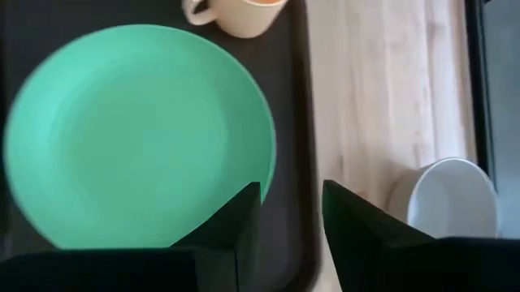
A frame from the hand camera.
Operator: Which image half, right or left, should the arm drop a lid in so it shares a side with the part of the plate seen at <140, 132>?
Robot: left
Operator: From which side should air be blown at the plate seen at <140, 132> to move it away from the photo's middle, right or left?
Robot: right
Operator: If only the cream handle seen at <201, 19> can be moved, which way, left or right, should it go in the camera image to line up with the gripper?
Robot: right
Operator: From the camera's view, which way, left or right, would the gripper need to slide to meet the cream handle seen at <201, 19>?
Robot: left
